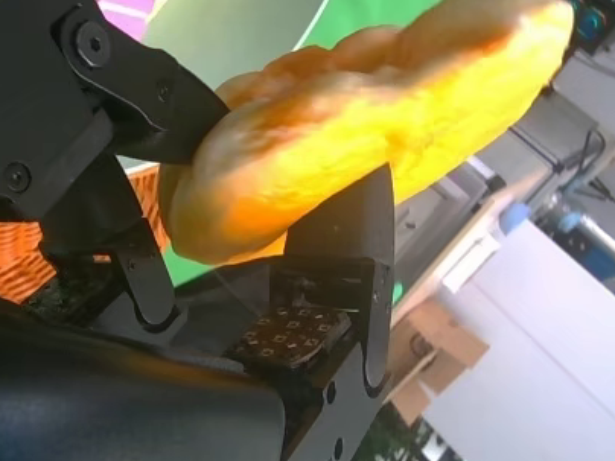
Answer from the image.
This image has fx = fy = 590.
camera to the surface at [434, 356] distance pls 2.46 meters
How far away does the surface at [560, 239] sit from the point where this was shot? 2.72 meters
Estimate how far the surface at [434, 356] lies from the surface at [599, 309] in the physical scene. 0.66 meters
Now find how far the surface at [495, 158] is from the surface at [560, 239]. 0.65 meters
